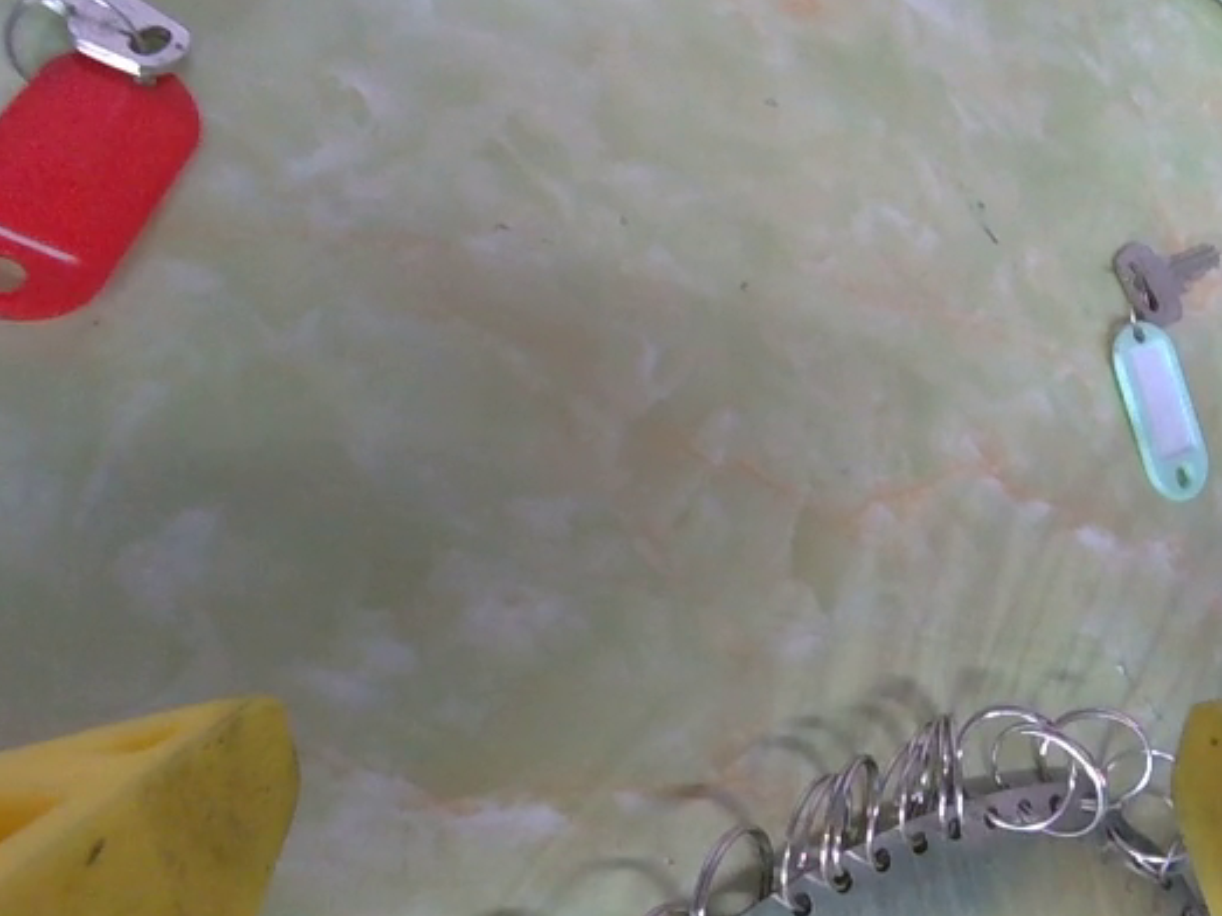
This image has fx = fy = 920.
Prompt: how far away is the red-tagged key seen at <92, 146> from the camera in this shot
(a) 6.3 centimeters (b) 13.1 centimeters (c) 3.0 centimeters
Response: b

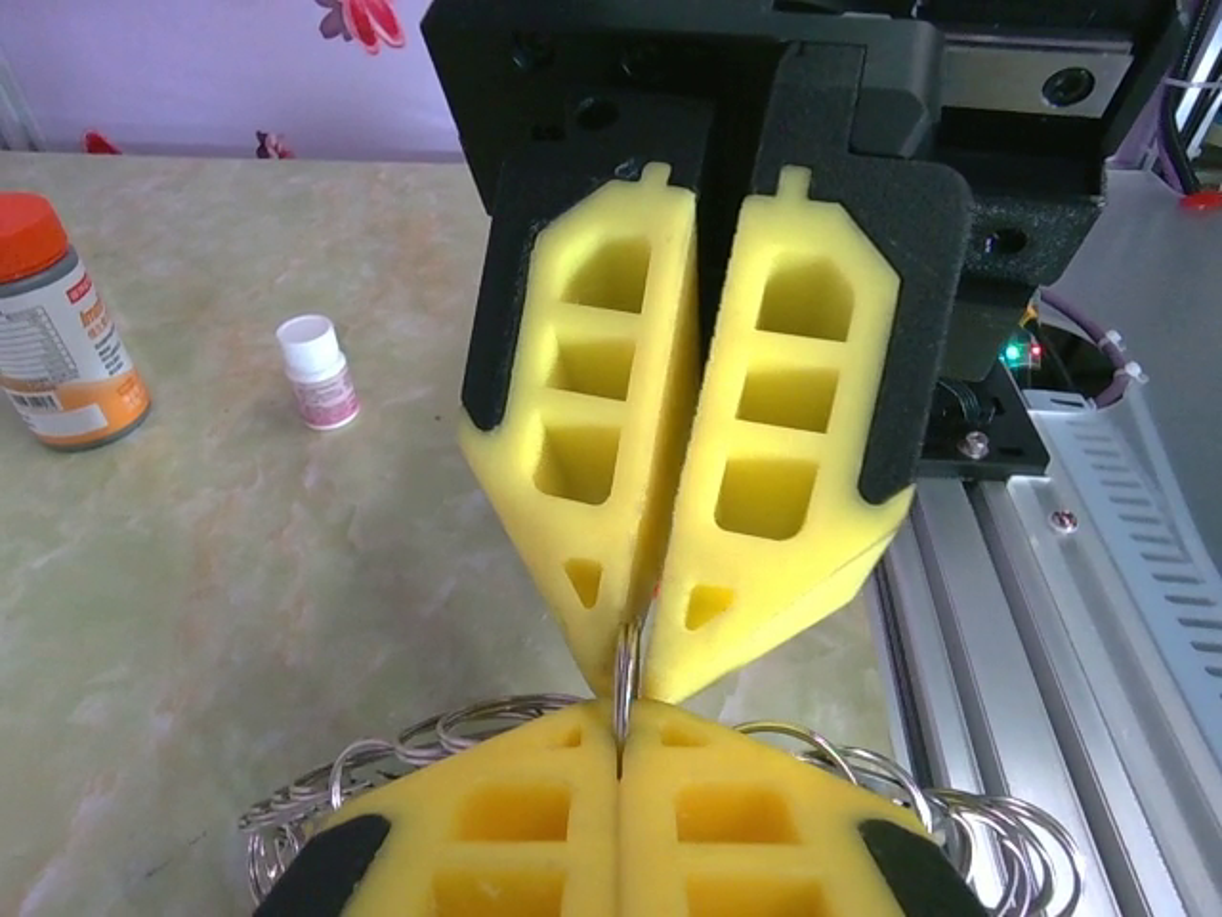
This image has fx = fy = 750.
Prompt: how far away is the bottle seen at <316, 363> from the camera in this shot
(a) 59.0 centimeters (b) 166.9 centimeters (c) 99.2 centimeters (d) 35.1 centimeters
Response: d

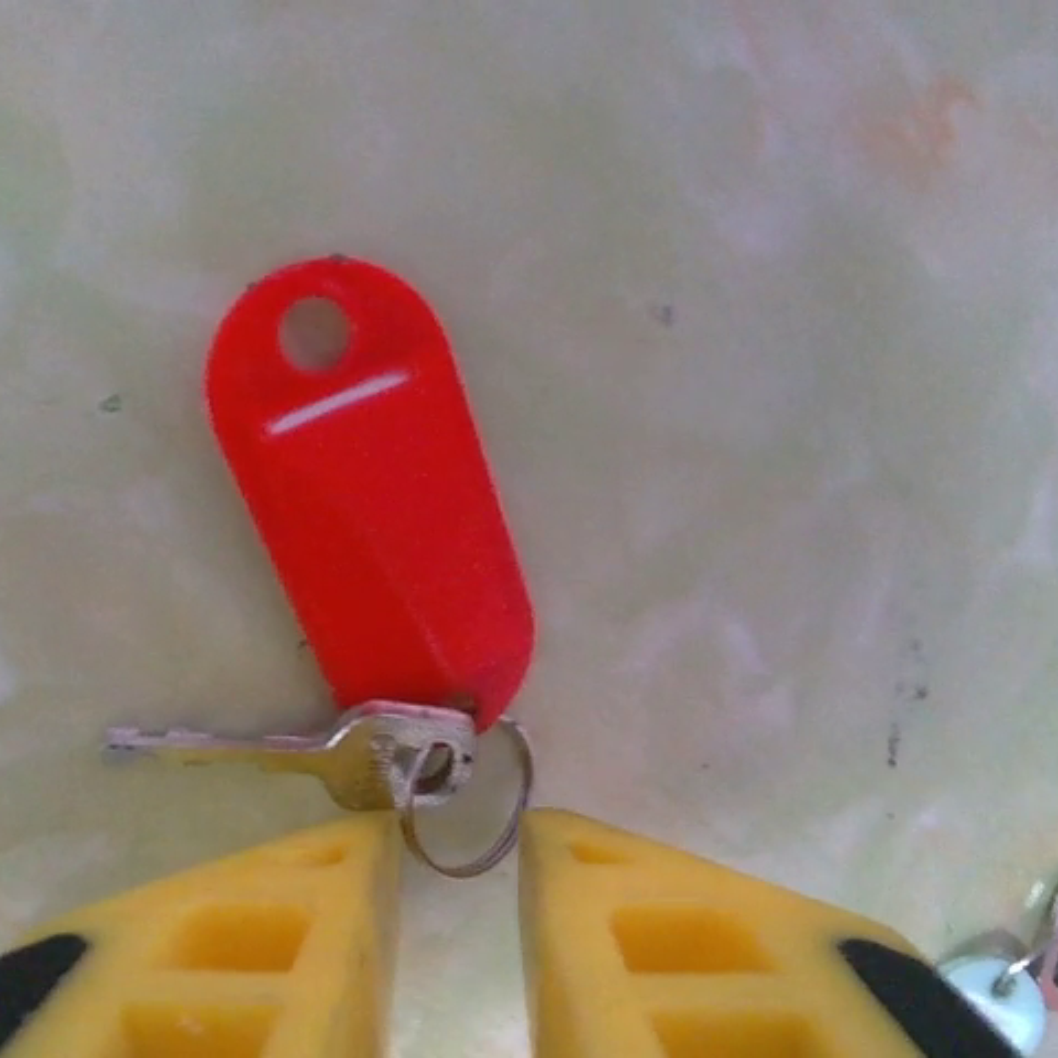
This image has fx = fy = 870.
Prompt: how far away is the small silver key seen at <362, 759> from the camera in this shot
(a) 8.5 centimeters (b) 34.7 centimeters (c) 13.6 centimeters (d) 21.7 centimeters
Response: a

